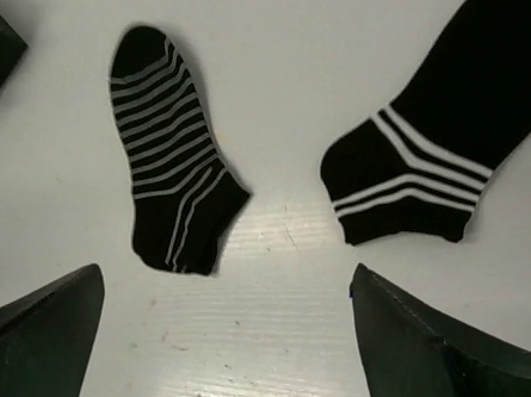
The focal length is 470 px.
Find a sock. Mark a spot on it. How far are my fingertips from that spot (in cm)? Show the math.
Where the fingertips would meet: pixel (225, 278), depth: about 14.9 cm
Sock: pixel (414, 169), depth: about 28.8 cm
Forward = object depth - fingertip depth = 28.8 - 14.9 = 13.9 cm
Right of the fingertips: about 11.1 cm
Down from the fingertips: about -5.0 cm
Total distance = sqrt(forward^2 + right^2 + down^2) = sqrt(13.9^2 + 11.1^2 + (-5.0)^2) = 18.5 cm
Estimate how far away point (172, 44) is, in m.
0.367
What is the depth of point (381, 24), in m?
0.312
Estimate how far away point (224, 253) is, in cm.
34.4
